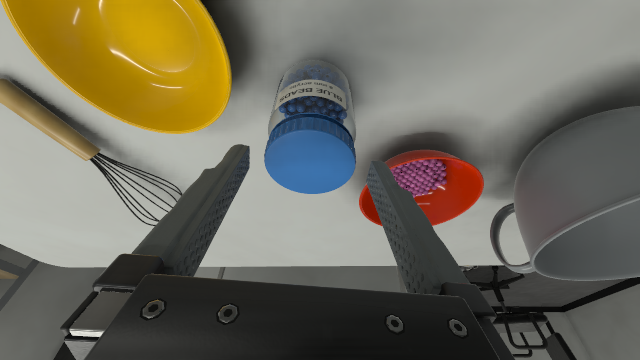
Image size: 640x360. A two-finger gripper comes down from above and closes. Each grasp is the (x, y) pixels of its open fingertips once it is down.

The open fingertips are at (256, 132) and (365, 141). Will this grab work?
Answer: Yes

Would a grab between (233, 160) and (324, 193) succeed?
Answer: No

